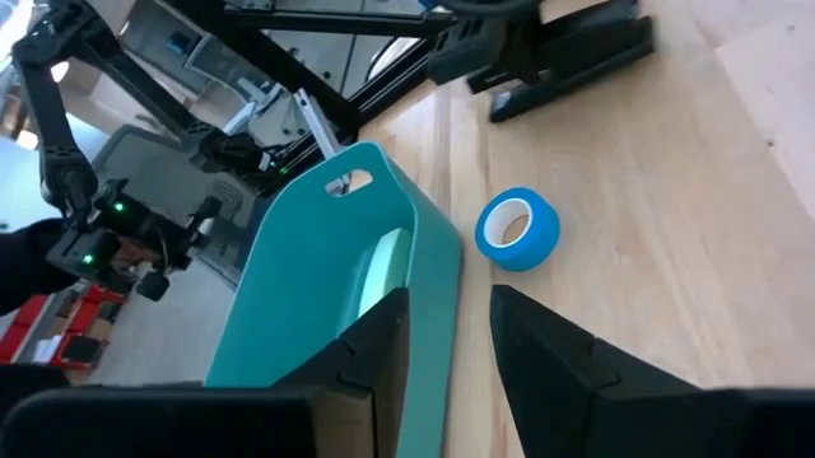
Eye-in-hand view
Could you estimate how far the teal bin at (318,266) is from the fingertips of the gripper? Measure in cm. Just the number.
35.7
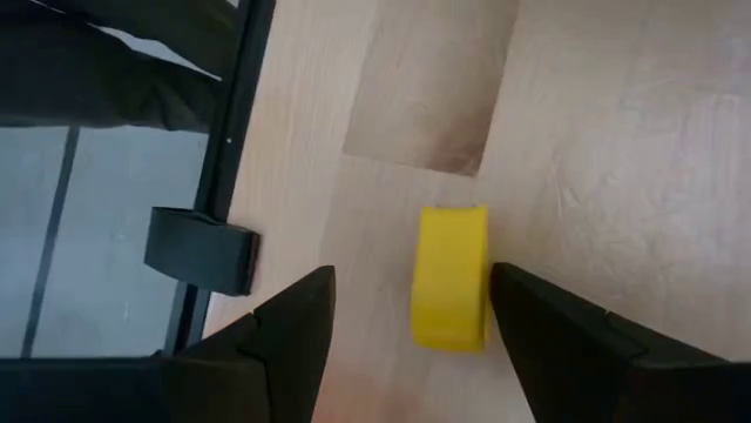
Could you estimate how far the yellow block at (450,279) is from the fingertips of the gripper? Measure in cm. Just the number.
1.6
